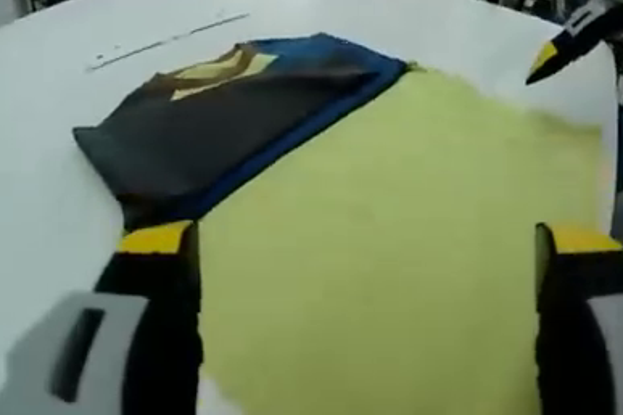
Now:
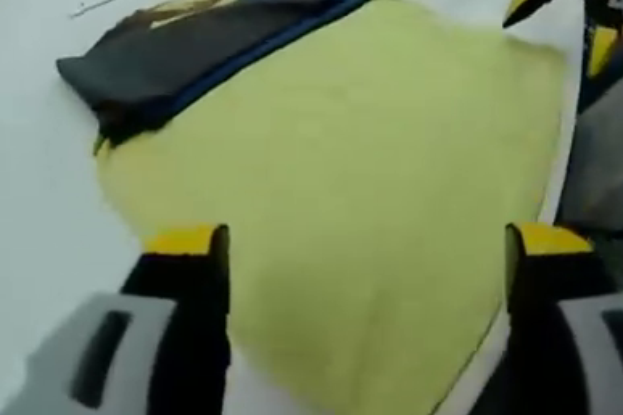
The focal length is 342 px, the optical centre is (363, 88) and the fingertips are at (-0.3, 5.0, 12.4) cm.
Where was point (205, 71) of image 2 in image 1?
[232, 164]
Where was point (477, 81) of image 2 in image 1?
[518, 174]
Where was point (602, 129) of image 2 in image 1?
out of view
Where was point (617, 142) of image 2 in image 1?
out of view
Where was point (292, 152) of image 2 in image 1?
[329, 265]
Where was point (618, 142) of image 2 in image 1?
out of view
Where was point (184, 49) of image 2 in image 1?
[209, 132]
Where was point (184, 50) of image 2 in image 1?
[209, 134]
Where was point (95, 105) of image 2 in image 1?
[119, 194]
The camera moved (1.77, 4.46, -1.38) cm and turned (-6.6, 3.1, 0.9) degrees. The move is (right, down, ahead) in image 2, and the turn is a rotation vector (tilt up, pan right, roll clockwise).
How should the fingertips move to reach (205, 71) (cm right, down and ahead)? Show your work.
Match in image 1: (232, 164)
Lens distortion: too large to triangulate
Depth by eye ≈ 25.4 cm
Right of the camera ≈ -12.7 cm
Down from the camera ≈ -1.3 cm
Offset = (right, down, depth) − fingertips = (-12.7, -1.3, 25.4) − (-0.3, 5.0, 12.4) = (-12.4, -6.3, 13.0) cm
Would closing now pinch that exact spot? no
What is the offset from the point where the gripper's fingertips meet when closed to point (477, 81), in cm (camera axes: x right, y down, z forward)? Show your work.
Match in image 1: (518, 174)
Lens distortion: too large to triangulate
Depth by eye ≈ 28.5 cm
Right of the camera ≈ 9.9 cm
Down from the camera ≈ -0.6 cm
Offset = (right, down, depth) − fingertips = (9.9, -0.6, 28.5) − (-0.3, 5.0, 12.4) = (10.2, -5.6, 16.1) cm
Would closing now pinch that exact spot? no
